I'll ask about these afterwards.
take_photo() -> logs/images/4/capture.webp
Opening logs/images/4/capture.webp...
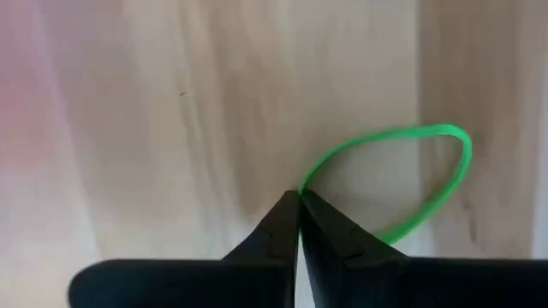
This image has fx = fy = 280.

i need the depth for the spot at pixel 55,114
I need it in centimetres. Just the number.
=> 10.8
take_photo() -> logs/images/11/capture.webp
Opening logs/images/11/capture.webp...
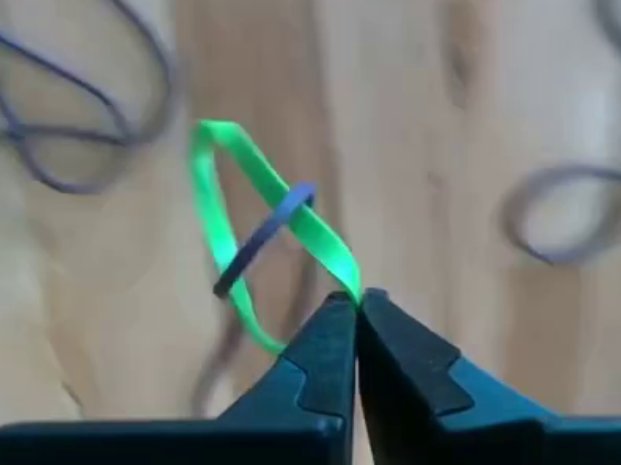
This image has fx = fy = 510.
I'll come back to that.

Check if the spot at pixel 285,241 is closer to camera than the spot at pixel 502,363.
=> yes
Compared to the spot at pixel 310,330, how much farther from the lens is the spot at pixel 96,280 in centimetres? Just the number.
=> 7.5
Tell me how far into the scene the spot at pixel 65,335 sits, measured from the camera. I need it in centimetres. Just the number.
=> 16.4
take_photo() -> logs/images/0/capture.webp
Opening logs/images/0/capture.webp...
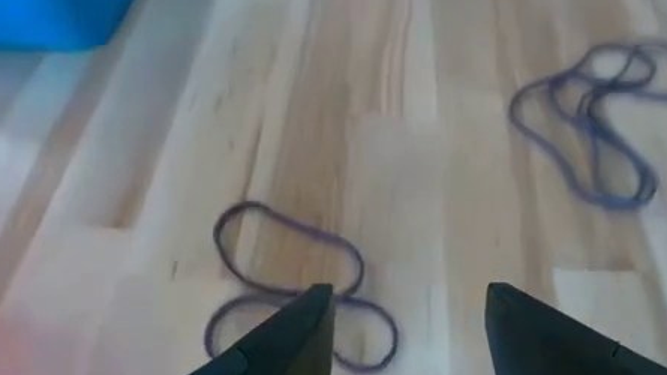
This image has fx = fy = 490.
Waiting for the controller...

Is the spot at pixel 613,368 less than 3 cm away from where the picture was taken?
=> no
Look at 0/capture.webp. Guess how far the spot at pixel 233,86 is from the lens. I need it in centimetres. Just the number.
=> 27.1
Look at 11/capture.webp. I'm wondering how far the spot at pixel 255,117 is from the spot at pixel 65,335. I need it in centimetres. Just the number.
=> 9.3
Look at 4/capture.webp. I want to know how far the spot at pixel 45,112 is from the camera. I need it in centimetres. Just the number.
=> 10.8
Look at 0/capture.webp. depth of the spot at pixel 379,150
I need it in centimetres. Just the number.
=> 23.6
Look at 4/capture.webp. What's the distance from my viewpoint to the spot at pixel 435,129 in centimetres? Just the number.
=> 10.0
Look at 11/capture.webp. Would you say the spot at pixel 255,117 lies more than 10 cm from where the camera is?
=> yes
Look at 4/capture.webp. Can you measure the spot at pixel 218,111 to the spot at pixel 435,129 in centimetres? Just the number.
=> 8.0
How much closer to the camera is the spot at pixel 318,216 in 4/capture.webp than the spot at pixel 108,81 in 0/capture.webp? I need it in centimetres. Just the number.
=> 19.8
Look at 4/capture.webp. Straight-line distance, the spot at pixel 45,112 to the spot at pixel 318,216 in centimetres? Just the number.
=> 11.2
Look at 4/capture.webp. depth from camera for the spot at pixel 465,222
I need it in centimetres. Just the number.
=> 10.7
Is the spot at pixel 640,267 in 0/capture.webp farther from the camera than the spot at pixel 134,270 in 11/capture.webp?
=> yes
